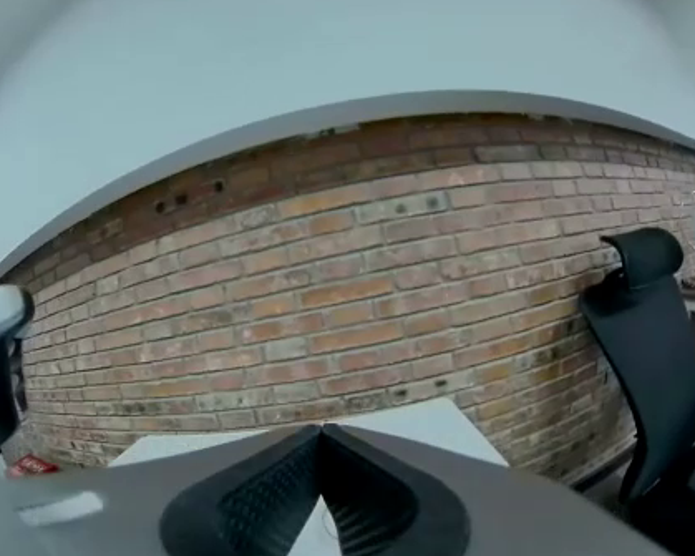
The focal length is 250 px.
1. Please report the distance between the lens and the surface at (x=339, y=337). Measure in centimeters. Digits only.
62.8
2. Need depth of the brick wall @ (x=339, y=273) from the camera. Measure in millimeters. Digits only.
631
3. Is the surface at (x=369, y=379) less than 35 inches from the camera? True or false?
true
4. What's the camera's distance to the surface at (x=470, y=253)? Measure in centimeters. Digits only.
64.5
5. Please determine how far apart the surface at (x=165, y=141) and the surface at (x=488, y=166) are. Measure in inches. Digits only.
33.6
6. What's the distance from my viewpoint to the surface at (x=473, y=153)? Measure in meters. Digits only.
0.652
